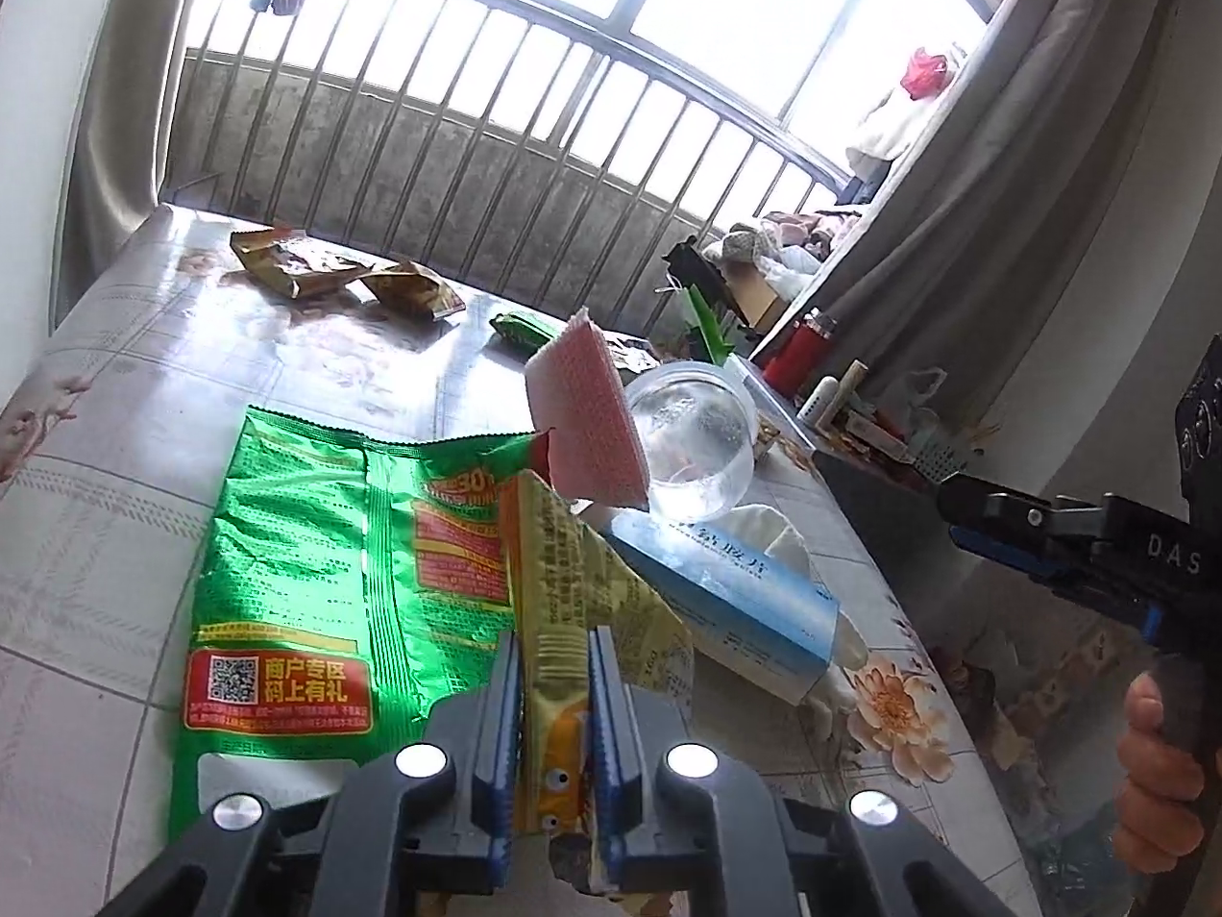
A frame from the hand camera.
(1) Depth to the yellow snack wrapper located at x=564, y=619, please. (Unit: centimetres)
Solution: Roughly 11.8 centimetres from the viewpoint.
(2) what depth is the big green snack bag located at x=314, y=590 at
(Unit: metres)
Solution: It's roughly 0.205 metres from the lens.
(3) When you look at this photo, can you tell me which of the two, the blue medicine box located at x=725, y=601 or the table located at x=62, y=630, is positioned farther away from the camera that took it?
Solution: the blue medicine box
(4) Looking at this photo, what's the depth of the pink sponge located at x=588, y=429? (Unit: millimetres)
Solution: 256 millimetres.
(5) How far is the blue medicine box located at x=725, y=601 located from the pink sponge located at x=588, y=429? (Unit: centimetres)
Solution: That's roughly 10.0 centimetres.
